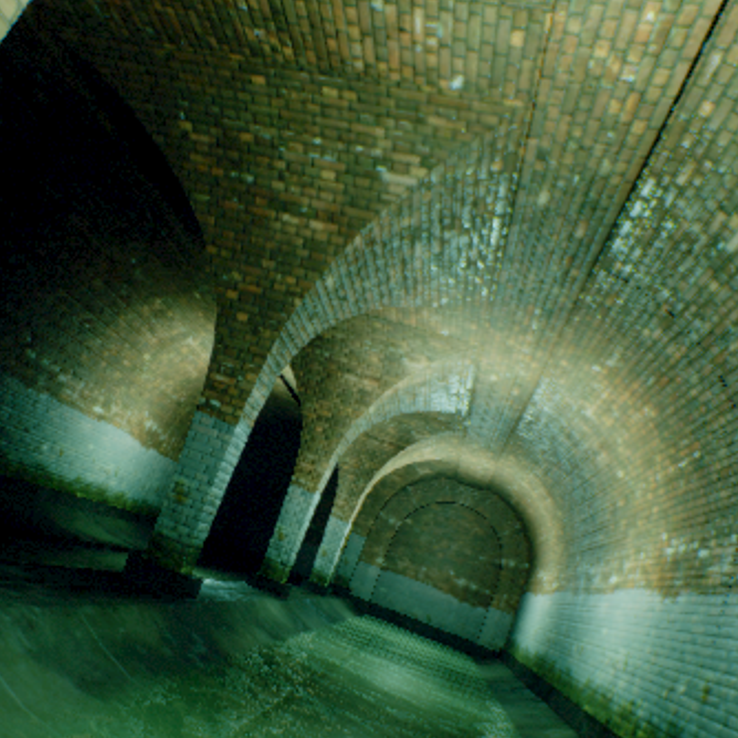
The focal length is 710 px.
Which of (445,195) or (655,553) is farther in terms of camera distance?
(655,553)

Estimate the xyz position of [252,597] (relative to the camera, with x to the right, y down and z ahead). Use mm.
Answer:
(-1631, 3217, 9414)

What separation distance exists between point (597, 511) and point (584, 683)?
309cm

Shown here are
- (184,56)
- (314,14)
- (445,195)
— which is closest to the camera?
(314,14)

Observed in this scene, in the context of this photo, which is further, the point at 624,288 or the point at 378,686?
the point at 378,686

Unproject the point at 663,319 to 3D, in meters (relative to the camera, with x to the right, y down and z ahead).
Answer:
(2.65, -0.38, 7.33)

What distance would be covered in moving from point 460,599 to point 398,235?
15898 mm

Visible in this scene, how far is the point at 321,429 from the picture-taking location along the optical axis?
11.9m

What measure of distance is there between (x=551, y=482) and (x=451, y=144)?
10.1 metres

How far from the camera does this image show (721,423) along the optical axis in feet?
23.5

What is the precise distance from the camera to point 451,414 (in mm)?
14397

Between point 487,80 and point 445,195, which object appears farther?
point 445,195

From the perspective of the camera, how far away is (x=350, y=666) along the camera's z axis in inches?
394

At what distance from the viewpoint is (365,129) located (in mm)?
6154

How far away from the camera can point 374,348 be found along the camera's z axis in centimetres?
1115

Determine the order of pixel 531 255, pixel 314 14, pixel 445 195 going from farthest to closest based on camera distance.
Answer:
1. pixel 531 255
2. pixel 445 195
3. pixel 314 14

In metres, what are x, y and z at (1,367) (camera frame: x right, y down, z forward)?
(-5.82, -0.02, 10.46)

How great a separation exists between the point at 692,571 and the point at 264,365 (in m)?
4.66

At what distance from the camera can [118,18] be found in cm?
593

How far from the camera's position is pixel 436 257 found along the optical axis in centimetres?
773

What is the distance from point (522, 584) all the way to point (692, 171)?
16.5 meters

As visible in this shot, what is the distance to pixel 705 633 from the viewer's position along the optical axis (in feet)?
21.3

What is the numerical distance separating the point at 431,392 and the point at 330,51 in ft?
24.6
